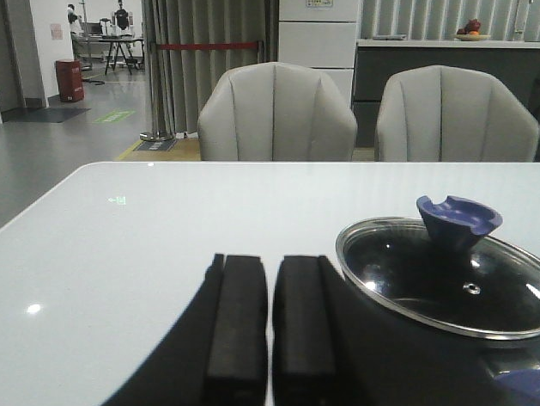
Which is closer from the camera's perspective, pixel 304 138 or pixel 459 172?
pixel 459 172

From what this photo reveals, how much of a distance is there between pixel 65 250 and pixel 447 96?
3.900 ft

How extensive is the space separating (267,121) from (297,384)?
1.284 m

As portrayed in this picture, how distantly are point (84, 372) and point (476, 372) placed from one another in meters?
0.292

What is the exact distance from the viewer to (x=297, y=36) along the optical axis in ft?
9.490

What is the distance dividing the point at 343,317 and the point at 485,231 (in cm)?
26.7

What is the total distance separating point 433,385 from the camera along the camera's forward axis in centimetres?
6.5

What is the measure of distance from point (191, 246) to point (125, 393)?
19.29 inches

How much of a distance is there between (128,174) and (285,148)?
2.097ft

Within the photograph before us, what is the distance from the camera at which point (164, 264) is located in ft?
1.658

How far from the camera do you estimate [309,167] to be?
85.6 cm

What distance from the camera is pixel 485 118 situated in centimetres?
127.3

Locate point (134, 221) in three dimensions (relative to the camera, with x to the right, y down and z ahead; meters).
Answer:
(-0.196, 0.026, 0.611)

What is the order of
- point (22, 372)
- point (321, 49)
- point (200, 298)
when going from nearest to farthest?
point (200, 298), point (22, 372), point (321, 49)

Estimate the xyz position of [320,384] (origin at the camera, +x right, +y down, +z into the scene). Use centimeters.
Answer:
(0.9, 3.1, 7.5)

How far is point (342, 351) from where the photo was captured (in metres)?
0.075

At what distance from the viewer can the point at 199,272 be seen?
49.2 cm

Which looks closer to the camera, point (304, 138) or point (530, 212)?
point (530, 212)

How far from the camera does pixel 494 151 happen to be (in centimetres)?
126.8

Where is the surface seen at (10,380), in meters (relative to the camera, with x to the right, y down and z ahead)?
(-0.205, 0.140, 0.342)

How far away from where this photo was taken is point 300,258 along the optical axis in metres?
0.106

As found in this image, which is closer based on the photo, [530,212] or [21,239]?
[21,239]

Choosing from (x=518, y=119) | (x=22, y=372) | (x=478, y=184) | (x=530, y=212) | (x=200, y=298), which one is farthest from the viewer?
(x=518, y=119)
